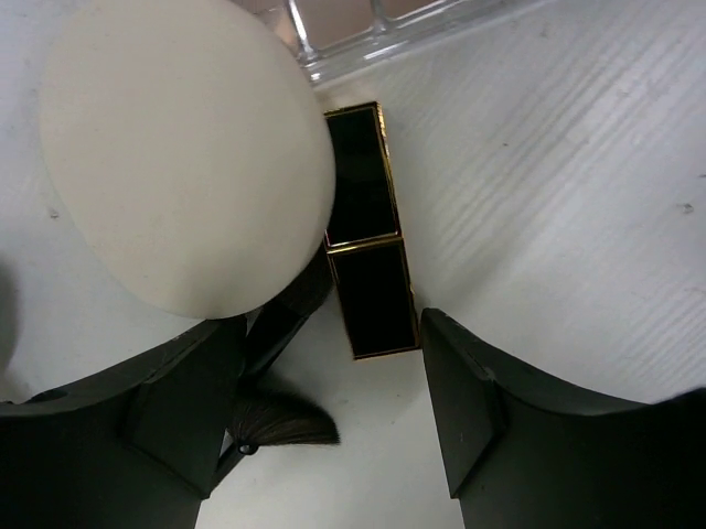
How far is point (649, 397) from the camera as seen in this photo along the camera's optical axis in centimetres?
16.3

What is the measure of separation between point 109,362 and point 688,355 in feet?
0.710

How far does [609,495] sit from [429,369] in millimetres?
89

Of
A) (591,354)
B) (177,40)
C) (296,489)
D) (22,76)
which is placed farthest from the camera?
(296,489)

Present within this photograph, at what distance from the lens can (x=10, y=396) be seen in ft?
0.559

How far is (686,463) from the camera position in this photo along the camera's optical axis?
0.038 m

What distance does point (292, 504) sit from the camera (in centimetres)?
18.7

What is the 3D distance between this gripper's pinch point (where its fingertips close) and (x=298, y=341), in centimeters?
2.0

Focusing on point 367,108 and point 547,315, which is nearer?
point 367,108

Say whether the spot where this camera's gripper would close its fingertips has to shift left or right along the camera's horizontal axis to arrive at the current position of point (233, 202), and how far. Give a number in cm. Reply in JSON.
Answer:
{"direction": "left", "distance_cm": 2.7}

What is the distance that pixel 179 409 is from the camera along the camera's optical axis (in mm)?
93

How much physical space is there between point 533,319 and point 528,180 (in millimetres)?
50

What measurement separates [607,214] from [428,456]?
0.114 meters

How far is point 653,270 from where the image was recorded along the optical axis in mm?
145

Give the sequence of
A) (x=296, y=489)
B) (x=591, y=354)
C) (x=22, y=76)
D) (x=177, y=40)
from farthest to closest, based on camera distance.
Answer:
(x=296, y=489), (x=591, y=354), (x=22, y=76), (x=177, y=40)

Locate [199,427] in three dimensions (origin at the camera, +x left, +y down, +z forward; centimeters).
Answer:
(3.8, 3.8, 10.5)

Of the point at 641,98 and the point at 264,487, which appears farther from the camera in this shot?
the point at 264,487

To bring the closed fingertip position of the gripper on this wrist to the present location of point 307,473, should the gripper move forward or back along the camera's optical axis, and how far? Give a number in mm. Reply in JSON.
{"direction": "forward", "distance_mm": 31}

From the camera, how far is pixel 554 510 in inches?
2.43

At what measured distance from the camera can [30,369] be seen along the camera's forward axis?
166 millimetres

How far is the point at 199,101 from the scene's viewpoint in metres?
0.110

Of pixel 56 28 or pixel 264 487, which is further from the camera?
pixel 264 487

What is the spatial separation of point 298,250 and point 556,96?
8.9cm

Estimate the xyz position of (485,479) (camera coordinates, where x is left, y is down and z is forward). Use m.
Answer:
(-0.025, 0.040, 0.083)

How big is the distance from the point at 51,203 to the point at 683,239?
0.692 feet

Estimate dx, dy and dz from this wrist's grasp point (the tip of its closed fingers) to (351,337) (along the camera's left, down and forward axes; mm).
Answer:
(-4, 6, -5)

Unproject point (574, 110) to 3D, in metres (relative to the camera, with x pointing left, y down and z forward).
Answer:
(-0.066, -0.048, 0.129)
